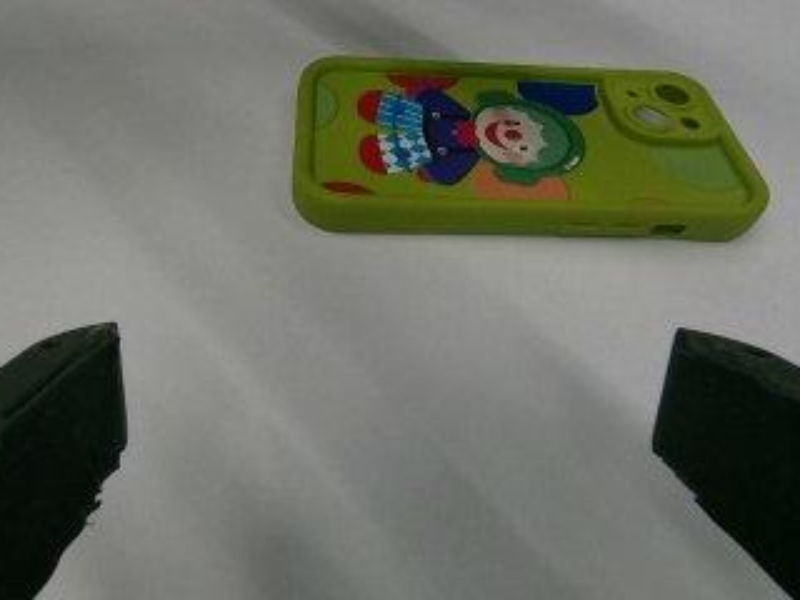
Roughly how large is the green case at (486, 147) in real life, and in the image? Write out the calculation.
Physical size ≈ 15.0 cm
Opposite edges: (296, 143), (746, 153)
Apparent size = √((746 − 296)² + (153 − 143)²) = 450 px
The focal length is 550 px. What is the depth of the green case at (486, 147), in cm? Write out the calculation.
Depth = focal length × physical size / apparent size = 550 × 15.0 / 450 = 18.3 cm
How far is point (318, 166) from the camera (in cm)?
17.2
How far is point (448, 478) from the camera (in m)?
0.130
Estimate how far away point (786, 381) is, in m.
0.065
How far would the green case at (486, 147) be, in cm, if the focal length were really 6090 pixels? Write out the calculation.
Depth = focal length × physical size / apparent size = 6090 × 15.0 / 450 = 203.0 cm
